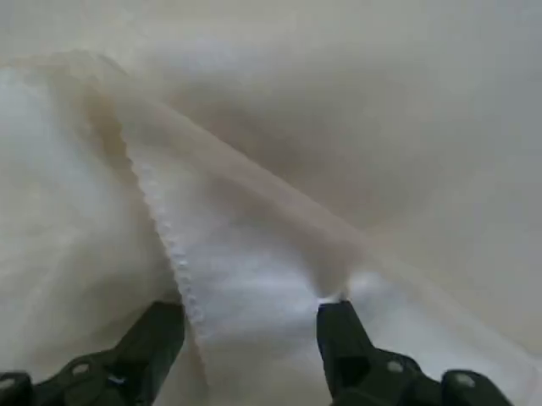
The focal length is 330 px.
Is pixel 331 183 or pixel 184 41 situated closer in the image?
pixel 184 41

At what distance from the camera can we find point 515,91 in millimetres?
152

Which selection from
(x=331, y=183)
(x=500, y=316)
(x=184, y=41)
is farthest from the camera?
(x=500, y=316)

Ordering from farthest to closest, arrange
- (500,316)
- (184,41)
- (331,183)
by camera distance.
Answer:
(500,316) → (331,183) → (184,41)

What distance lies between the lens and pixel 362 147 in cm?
14.9

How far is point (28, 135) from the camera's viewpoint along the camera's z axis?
4.79 inches

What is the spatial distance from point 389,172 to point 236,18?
94 mm

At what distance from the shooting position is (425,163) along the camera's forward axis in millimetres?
156

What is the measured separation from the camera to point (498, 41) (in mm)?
143

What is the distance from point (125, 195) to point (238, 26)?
81mm

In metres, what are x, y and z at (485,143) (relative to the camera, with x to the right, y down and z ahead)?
(0.103, -0.031, 0.157)

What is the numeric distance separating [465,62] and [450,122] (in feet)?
0.086

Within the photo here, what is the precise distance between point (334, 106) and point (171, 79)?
6.8 centimetres

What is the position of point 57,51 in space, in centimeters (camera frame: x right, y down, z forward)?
(-8.0, -5.8, 12.1)

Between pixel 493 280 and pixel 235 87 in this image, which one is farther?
pixel 493 280

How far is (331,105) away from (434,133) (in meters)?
0.052

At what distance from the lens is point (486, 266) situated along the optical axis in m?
0.176

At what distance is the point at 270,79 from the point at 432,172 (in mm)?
89

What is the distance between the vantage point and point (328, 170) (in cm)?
15.0

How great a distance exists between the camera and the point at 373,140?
14.9cm

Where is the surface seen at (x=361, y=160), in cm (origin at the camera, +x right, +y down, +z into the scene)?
(4.0, -2.1, 15.1)

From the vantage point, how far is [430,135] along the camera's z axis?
15.2 centimetres

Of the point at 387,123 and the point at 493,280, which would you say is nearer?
the point at 387,123
